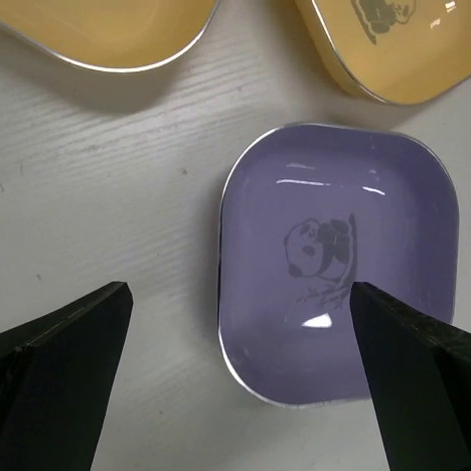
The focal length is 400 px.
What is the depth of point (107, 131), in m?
0.191
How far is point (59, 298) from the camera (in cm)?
18.8
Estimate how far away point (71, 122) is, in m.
0.185
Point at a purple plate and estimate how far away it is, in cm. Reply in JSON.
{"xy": [330, 206], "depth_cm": 23.3}
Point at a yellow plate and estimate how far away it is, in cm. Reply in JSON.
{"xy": [394, 50], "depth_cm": 24.4}
